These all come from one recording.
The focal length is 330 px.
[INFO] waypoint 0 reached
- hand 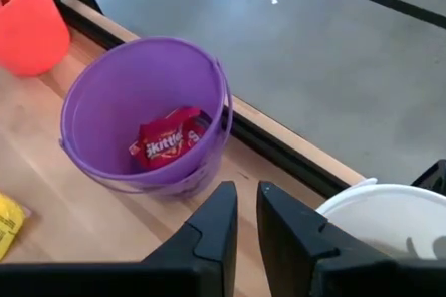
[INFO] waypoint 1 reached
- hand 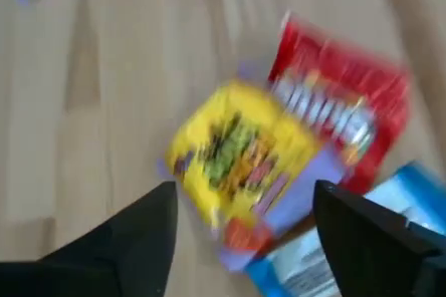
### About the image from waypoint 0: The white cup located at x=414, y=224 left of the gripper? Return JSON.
{"result": false}

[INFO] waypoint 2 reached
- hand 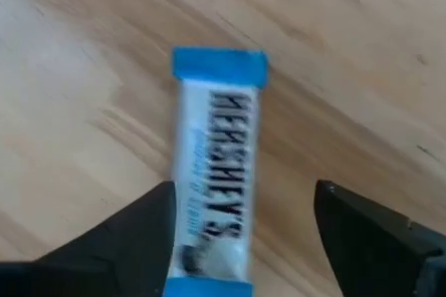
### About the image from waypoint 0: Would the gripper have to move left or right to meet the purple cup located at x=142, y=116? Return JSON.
{"result": "left"}

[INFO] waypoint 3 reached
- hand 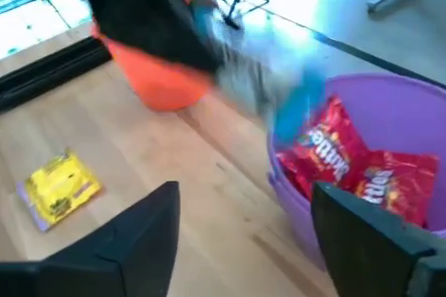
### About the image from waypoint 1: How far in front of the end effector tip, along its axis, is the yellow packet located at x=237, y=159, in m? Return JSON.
{"result_m": 0.056}

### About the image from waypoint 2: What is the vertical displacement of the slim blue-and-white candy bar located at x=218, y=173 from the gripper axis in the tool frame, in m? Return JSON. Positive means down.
{"down_m": -0.003}

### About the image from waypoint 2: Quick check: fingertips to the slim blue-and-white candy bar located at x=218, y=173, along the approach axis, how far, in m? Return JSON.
{"result_m": 0.010}

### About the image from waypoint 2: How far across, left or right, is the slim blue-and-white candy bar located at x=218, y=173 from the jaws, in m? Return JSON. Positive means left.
{"left_m": 0.011}

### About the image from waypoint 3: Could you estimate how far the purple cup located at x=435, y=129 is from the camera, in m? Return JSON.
{"result_m": 0.250}

